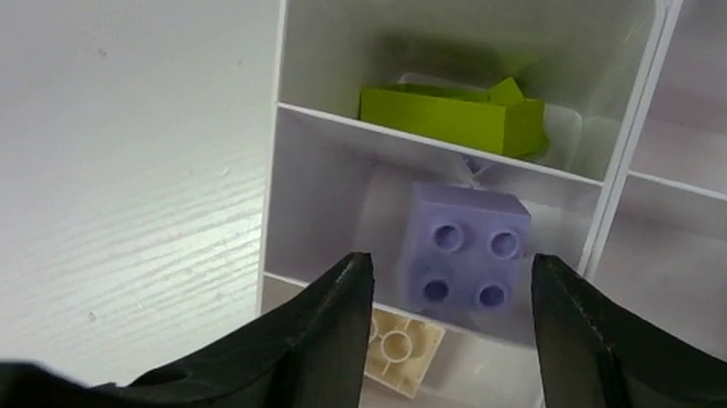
- Reading the picture as a north-up map, is the lavender brick near (468,244) further south than the cream white brick near (399,351)?
= no
- If a scanner read this picture from top to bottom, which of the lavender brick near (468,244) or the cream white brick near (399,351) would get scanned first?
= the lavender brick
